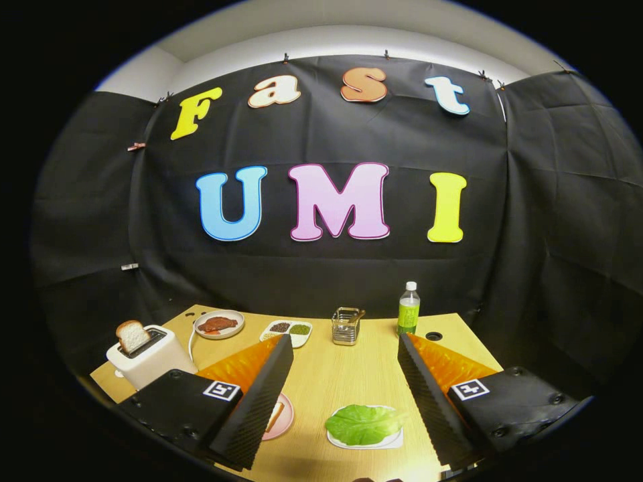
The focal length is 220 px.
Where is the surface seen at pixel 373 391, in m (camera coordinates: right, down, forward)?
(0.106, 0.402, 0.383)

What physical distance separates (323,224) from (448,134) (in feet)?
2.264

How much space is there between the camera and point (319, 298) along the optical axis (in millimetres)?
846

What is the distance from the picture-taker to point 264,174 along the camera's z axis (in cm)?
81.2

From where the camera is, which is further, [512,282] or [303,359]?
[512,282]

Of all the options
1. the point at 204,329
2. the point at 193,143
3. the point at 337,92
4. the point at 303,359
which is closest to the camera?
the point at 303,359

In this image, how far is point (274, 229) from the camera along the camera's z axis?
2.739 ft

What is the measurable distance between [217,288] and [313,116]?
94.2 centimetres

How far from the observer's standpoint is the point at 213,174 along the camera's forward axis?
84.1 cm

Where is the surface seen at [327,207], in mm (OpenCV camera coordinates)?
(21, -142, 796)

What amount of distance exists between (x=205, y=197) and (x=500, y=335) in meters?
1.534

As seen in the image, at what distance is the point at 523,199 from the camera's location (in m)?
0.634

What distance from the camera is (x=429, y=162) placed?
0.735 meters

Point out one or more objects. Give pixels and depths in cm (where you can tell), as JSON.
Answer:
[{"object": "divided dish", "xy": [290, 327], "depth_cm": 71.0}, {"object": "green bottle", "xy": [408, 310], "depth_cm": 56.4}, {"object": "toaster", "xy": [151, 359]}, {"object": "white tray", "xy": [384, 444]}, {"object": "pink plate", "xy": [282, 420]}, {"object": "wire holder", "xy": [347, 325]}]

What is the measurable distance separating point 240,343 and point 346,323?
370 millimetres

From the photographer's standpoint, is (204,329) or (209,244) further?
(209,244)

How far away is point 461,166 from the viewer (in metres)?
0.718

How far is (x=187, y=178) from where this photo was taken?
86.4 centimetres
